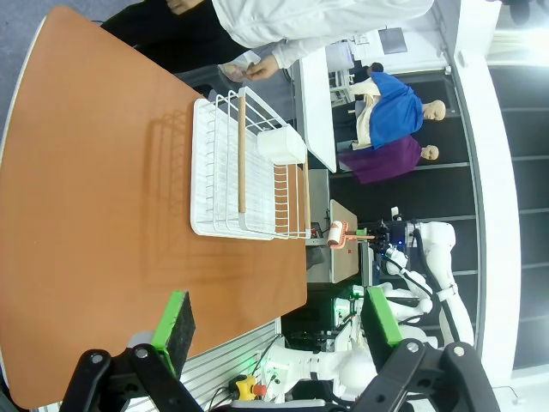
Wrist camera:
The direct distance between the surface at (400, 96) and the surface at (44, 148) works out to 2.59 m.
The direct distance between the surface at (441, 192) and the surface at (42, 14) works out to 4.20 m.
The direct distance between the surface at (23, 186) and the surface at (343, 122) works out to 3.08 m.
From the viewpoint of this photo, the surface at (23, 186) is 0.30 m away.
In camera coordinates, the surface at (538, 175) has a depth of 2.93 m.
